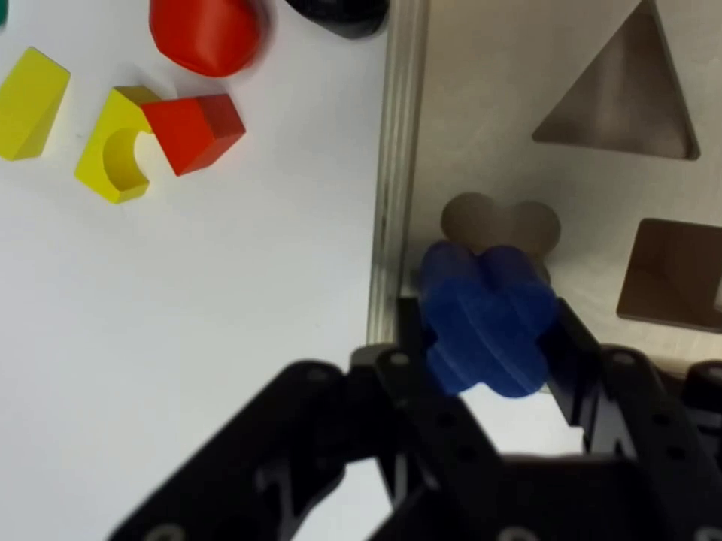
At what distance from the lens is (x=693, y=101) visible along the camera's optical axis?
0.16 meters

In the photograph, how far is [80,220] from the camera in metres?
0.36

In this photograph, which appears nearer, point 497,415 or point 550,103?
point 550,103

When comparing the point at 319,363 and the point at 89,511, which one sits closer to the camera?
the point at 319,363

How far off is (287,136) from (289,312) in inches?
4.36

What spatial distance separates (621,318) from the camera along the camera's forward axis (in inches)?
7.16

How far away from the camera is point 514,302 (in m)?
0.15

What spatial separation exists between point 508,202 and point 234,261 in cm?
21.6

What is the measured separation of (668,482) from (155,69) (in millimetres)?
325

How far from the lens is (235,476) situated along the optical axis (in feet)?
0.29

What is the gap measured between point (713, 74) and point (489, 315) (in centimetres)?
9.3

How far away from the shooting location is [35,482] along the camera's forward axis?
1.526ft

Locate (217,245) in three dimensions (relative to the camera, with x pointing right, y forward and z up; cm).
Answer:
(-9.0, 35.0, 1.6)

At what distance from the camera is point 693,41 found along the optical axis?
0.493 feet

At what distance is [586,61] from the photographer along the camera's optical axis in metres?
0.16

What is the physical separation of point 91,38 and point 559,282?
294 mm

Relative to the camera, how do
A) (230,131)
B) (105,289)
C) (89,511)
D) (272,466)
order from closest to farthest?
(272,466), (230,131), (105,289), (89,511)

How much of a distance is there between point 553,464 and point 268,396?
55 millimetres

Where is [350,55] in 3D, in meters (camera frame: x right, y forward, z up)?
(-0.005, 0.293, 0.114)

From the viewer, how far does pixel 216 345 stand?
37.7 cm

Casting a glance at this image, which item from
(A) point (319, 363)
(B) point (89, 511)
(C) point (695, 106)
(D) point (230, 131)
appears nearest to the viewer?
(A) point (319, 363)

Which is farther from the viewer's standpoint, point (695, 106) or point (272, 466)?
point (695, 106)

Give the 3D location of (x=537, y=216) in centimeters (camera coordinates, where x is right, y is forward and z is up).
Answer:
(5.7, 17.8, 1.7)
